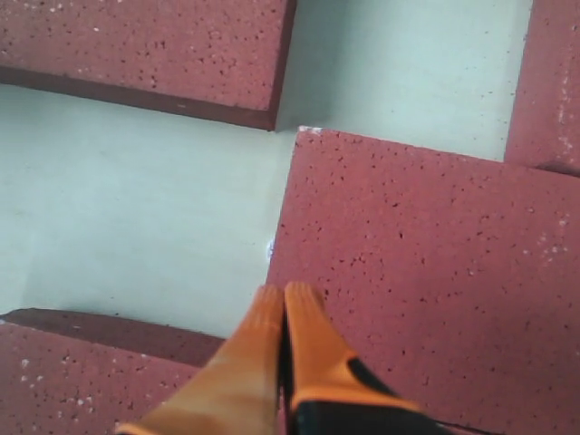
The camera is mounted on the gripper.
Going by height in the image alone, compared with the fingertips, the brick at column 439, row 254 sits higher.
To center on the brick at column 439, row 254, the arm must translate right.
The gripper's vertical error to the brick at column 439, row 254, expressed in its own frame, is 0.022 m down.
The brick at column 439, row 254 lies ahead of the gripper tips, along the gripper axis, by 0.078 m.
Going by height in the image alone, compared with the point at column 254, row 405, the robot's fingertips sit higher.
